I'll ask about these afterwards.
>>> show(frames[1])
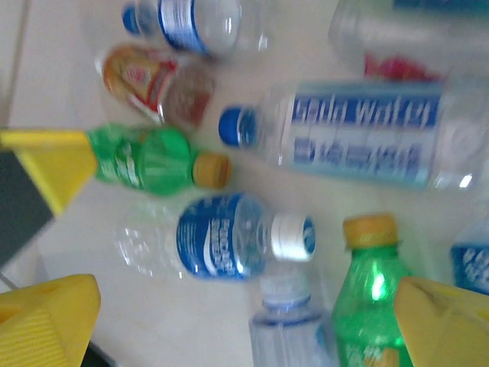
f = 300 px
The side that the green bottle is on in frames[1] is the left.
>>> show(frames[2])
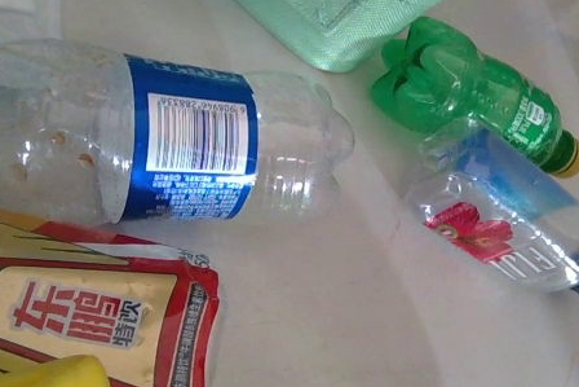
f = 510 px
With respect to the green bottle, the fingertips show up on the left side of the frame.
